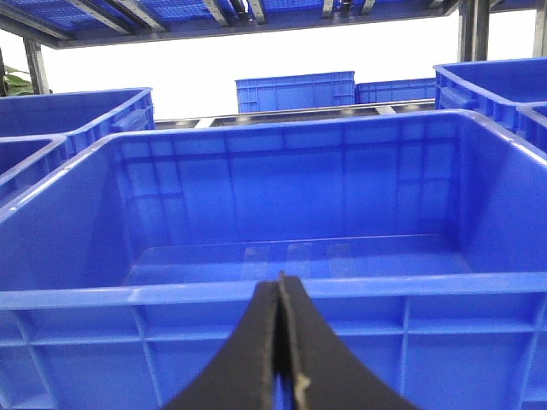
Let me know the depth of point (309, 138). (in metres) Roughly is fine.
about 0.49 metres
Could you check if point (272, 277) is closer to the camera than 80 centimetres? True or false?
true
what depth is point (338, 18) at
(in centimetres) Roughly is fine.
about 202 centimetres
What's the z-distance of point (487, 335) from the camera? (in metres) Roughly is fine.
about 0.22 metres
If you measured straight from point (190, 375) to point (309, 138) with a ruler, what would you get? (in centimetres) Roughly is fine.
about 32 centimetres
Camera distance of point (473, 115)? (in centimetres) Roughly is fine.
about 46 centimetres
